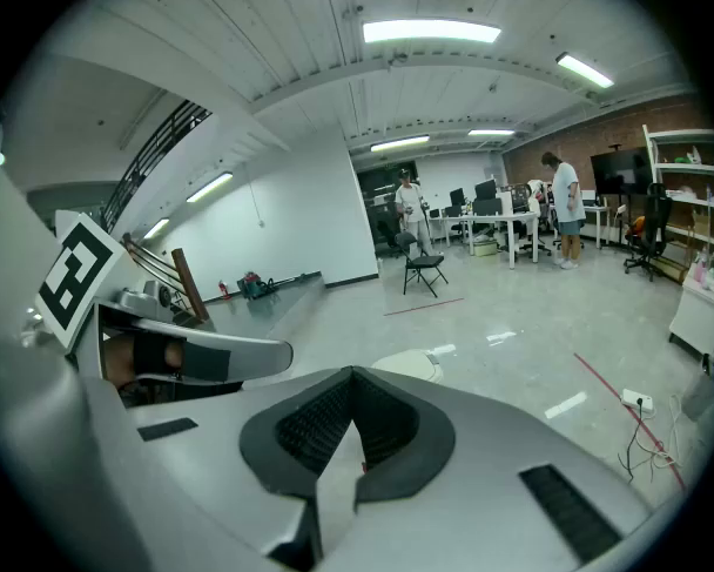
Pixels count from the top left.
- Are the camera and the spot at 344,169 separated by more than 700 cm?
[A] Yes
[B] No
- [B] No
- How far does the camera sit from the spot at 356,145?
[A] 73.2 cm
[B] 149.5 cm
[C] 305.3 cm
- [C] 305.3 cm
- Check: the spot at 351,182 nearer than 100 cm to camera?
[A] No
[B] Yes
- [A] No
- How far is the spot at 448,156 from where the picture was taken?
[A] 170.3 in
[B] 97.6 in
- [A] 170.3 in
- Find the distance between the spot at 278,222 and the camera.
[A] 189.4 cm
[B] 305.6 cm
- [B] 305.6 cm
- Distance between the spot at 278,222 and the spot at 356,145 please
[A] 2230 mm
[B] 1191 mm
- [A] 2230 mm
